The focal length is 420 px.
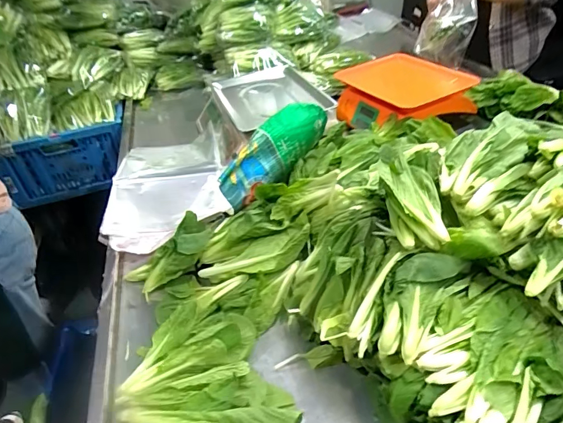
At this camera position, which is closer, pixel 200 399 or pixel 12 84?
pixel 200 399

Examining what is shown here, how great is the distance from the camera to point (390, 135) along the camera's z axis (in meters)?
0.939

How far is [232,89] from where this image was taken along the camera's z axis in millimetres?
1160

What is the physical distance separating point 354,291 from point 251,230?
0.717 ft

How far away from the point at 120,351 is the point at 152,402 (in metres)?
0.145

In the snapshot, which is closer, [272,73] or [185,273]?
[185,273]

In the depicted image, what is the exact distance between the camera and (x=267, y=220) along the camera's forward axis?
0.714 metres

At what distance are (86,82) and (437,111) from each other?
1046 mm

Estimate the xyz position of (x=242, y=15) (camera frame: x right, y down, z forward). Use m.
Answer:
(-0.116, -0.578, 1.248)

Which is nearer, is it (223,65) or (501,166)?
(501,166)

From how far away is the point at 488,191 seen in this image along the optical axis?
0.501 meters

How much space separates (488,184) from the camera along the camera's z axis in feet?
1.667

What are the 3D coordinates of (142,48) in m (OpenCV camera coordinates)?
(-0.483, -0.565, 1.467)

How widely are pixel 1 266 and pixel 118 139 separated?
514mm

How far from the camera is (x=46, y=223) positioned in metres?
1.567

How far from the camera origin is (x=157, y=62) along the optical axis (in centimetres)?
147.4

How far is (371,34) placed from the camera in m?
1.613

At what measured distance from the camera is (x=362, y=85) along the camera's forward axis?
111.3 centimetres

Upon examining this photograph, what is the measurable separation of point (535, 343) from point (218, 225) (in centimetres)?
53.6

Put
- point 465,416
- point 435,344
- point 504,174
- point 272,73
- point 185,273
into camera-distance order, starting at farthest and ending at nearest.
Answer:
point 272,73 → point 185,273 → point 504,174 → point 435,344 → point 465,416

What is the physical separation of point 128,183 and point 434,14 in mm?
931

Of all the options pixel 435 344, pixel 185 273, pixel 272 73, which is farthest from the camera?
pixel 272 73

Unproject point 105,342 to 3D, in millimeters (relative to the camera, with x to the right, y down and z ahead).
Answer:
(-267, 199, 643)
